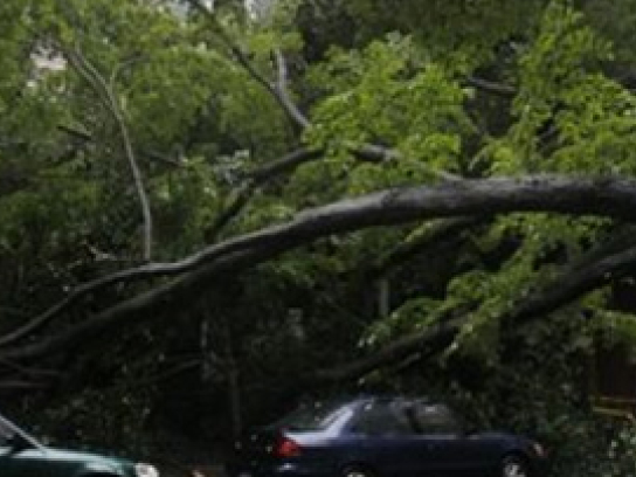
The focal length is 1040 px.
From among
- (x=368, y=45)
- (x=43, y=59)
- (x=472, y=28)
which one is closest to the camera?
(x=472, y=28)

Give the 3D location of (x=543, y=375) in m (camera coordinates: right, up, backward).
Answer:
(3.68, -2.24, -17.35)

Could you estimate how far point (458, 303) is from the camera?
13.0m

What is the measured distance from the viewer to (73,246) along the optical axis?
1506 centimetres

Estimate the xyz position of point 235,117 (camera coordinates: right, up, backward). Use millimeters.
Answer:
(-1215, 1781, -15176)

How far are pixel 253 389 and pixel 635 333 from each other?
5.68m

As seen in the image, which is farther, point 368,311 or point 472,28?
point 368,311

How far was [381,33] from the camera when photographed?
36.3ft

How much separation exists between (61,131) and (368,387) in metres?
5.98

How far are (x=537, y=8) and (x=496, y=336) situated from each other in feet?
18.1

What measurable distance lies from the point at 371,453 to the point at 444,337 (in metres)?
2.37

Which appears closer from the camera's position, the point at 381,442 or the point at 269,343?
the point at 381,442

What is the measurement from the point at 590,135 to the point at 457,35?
237cm

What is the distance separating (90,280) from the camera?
15.2 meters

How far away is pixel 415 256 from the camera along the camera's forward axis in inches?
641

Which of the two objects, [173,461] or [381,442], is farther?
[173,461]

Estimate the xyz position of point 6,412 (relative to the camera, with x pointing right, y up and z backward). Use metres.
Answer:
(-4.11, -2.28, -13.64)

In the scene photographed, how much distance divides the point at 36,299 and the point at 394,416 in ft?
18.4

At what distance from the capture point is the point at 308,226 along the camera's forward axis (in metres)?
11.3

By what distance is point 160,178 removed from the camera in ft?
47.5

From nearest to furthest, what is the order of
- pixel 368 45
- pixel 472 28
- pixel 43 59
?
pixel 472 28, pixel 368 45, pixel 43 59

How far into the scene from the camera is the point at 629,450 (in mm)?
13940

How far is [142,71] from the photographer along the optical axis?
46.7ft
